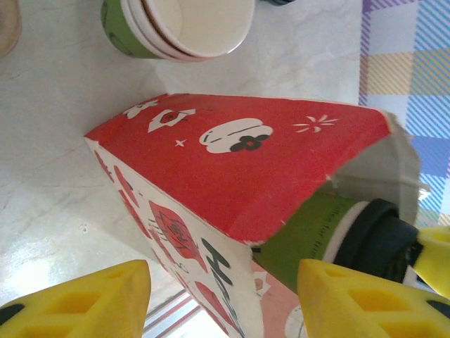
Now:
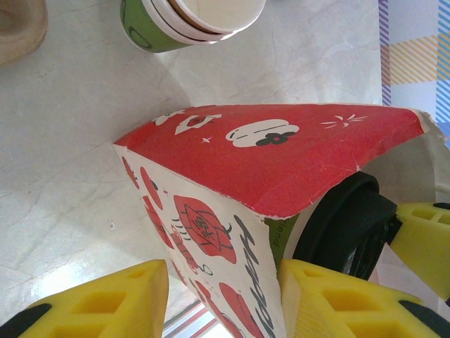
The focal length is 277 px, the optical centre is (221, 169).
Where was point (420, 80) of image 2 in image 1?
[394, 93]
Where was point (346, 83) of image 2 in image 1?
[325, 92]
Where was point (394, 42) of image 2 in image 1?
[373, 53]
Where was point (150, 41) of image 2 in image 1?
[131, 49]
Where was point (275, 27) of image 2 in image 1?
[260, 35]
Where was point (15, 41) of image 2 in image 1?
out of view
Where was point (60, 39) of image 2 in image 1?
[34, 39]
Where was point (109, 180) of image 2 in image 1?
[83, 185]
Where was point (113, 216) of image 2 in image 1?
[87, 220]
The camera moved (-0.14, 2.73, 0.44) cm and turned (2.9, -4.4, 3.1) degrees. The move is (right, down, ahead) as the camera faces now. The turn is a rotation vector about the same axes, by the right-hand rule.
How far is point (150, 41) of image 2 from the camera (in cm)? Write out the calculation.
Same point in image 1: (131, 49)
Lens distortion: small
With the camera's turn undone = (131, 49) rotated by (-2.9, 4.4, -3.1) degrees = (150, 72)
Parallax in y = 72 - 41 = 31 px
Pixels from centre = 72 - 169 = -97 px
Depth = (focal length · move down - pixels from centre · move ahead) / parallax = (277 · 2.73 - (-97) · 0.44) / 31 = (756.21 - (-42.68)) / 31 = 798.89 / 31 = 25.8 cm
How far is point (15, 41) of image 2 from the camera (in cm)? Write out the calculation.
Same point in image 1: out of view, so can't triangulate
Depth by eye ≈ 19.6 cm
